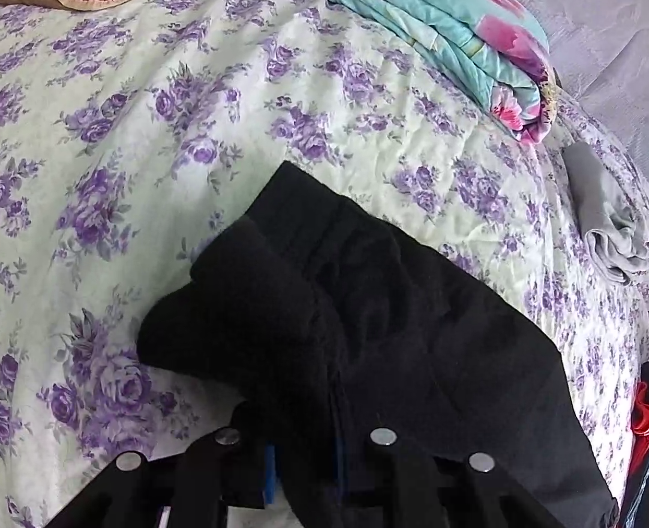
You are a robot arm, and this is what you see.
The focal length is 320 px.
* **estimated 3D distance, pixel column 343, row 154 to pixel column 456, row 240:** 10.7 cm.
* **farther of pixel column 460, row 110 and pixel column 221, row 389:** Pixel column 460, row 110.
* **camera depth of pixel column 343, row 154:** 21.1 cm.
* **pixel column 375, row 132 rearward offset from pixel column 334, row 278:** 7.2 cm.
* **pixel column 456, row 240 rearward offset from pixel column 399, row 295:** 6.5 cm.
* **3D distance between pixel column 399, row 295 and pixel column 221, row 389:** 10.2 cm.
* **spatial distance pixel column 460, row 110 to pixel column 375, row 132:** 14.9 cm.
